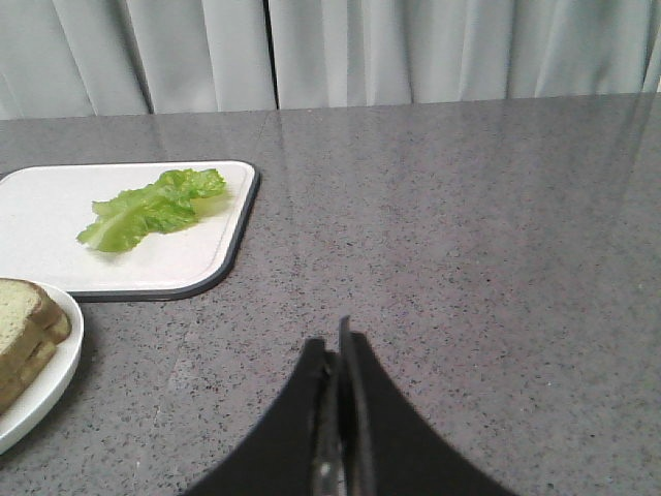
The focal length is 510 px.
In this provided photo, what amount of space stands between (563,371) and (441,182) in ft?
0.87

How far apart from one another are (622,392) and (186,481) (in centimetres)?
26.8

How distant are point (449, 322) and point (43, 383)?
0.939 feet

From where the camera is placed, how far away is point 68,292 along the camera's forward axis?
1.383 feet

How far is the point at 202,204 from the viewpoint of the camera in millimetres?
536

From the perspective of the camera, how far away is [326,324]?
384 mm

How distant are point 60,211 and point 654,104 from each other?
2.489 ft

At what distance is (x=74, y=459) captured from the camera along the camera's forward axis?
304 mm

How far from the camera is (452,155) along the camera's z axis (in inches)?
23.99

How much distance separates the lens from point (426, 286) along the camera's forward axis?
1.357 ft

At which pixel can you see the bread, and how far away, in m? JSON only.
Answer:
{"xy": [23, 331], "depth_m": 0.341}

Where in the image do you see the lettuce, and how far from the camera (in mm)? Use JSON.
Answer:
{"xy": [149, 207], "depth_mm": 504}

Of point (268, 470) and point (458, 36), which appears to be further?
point (458, 36)

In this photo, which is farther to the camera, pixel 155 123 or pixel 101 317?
pixel 155 123

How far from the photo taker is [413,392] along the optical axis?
1.079 feet

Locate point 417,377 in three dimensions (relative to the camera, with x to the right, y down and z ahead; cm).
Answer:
(6.0, 9.4, 33.8)

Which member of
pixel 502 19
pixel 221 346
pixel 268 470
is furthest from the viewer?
pixel 502 19

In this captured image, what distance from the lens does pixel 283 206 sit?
0.54 meters

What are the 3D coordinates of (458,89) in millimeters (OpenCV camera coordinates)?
(192, -215, 749)
